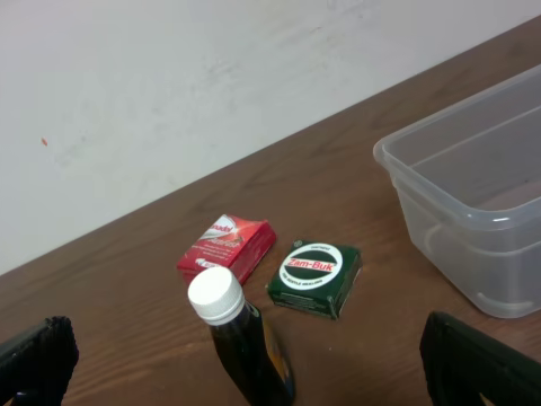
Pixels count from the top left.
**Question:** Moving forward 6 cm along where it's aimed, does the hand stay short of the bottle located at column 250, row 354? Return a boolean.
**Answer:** true

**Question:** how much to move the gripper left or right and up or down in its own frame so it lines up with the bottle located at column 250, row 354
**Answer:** right by 0.8 cm / down by 10.7 cm

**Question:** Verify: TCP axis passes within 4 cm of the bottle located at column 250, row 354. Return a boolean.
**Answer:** false

